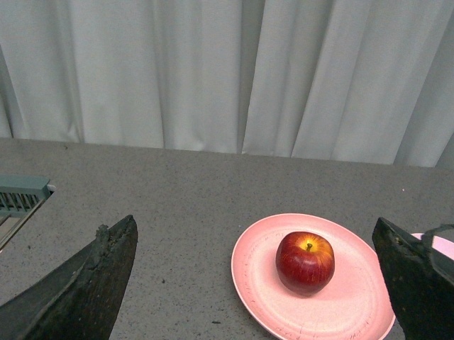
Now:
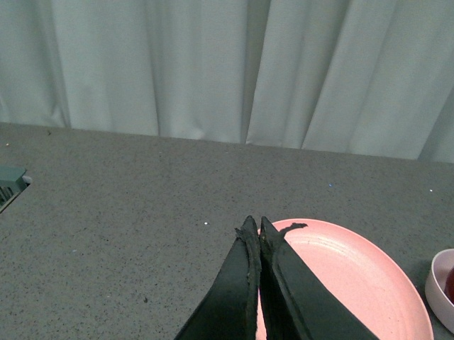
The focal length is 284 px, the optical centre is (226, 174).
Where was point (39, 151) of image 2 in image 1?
[59, 163]
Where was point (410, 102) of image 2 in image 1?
[382, 114]
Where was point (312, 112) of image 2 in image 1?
[299, 125]
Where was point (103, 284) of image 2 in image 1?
hidden
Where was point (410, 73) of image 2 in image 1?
[380, 90]
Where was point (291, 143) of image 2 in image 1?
[281, 152]
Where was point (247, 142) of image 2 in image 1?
[242, 152]
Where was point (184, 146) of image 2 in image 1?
[187, 157]
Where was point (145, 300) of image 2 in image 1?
[163, 281]
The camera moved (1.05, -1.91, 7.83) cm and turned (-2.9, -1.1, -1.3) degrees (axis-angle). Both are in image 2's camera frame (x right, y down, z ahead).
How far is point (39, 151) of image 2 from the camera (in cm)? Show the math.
Same point in image 1: (59, 163)
Lens distortion: small
Without the rotation = (59, 163) rotated by (2.9, 1.1, 1.3) degrees = (66, 145)
Shift in x = 66 - 39 = 27 px
Pixels from centre = 66 - 226 = -160 px
Depth = (focal length · move right - pixels from centre · move ahead) / shift = (284 · 1.05 - (-160) · 7.83) / 27 = (298.2 - (-1252.8)) / 27 = 1551 / 27 = 57.4 cm
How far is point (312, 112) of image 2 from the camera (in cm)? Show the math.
Same point in image 1: (299, 125)
Lens distortion: small
Without the rotation = (299, 125) rotated by (2.9, 1.1, 1.3) degrees = (307, 112)
Shift in x = 307 - 312 = -5 px, too small to triangulate
Depth by eye ≈ 59.7 cm
